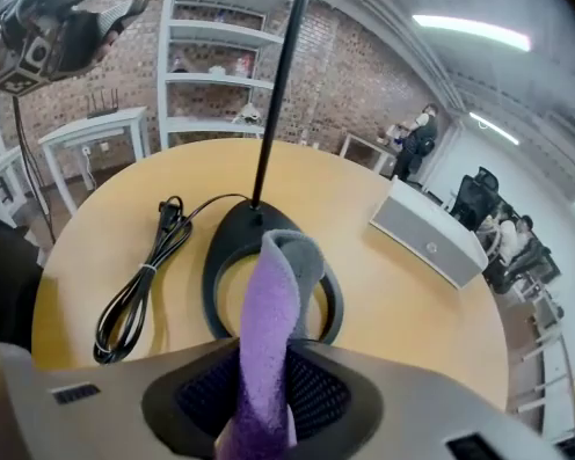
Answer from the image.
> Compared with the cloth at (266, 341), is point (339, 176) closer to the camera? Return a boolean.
false
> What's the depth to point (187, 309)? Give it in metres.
0.124 metres
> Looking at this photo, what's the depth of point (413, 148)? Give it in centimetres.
197.6 centimetres
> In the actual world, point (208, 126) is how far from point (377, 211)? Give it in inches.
60.5 inches
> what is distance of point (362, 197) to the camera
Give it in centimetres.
45.3 centimetres
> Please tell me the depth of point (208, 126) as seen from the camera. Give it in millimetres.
1303 millimetres
